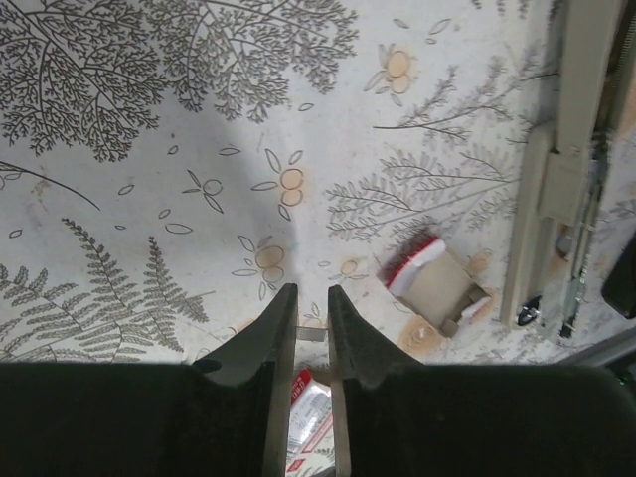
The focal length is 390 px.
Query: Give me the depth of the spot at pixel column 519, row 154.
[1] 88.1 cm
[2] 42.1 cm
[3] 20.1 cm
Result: 3
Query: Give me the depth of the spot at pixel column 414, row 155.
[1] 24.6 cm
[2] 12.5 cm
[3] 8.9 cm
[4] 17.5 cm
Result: 4
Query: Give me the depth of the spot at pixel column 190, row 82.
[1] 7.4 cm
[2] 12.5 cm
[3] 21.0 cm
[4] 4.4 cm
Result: 2
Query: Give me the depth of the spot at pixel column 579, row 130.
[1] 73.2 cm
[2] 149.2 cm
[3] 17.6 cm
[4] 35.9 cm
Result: 3
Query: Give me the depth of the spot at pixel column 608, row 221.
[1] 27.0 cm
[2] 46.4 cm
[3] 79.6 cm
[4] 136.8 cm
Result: 1
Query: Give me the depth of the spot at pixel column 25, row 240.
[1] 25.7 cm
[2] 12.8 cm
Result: 2
